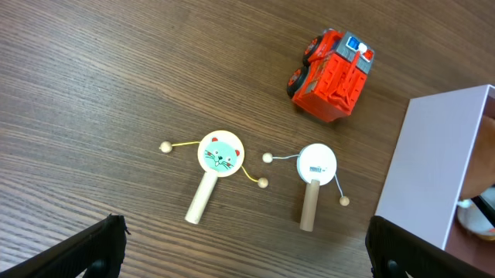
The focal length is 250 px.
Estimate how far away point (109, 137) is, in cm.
25.1
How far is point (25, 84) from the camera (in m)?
0.235
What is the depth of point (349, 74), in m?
0.237
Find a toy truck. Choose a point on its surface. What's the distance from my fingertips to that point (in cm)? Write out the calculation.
Where the fingertips would meet: pixel (245, 228), depth ≈ 9.5 cm
Toy truck: pixel (326, 84), depth ≈ 23.5 cm
Forward = object depth - fingertip depth = 23.5 - 9.5 = 14.0 cm
Right of the fingertips ≈ 7.4 cm
Down from the fingertips ≈ -8.6 cm
Total distance = √(forward² + right² + down²) = √(14.0² + 7.4² + (-8.6)²) = 18.0 cm
